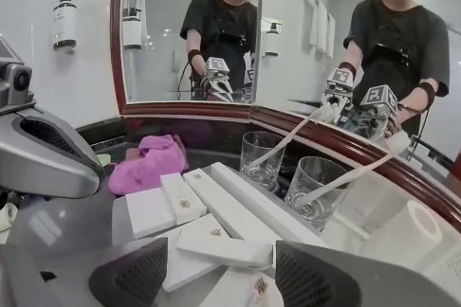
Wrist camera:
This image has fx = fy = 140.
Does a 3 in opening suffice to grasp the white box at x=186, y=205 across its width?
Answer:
Yes
